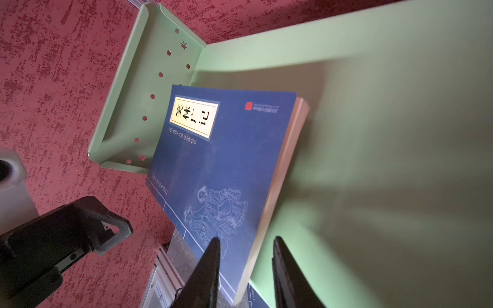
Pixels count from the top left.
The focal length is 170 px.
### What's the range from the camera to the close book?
14.1 centimetres.

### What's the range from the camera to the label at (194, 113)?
18.4 centimetres.

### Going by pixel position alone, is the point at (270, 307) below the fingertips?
Yes.

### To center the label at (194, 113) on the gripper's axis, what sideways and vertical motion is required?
Left by 5.4 centimetres / up by 3.9 centimetres.

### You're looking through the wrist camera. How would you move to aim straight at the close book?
Left by 1.2 centimetres / up by 3.6 centimetres.

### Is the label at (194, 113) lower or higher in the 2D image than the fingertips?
Higher.

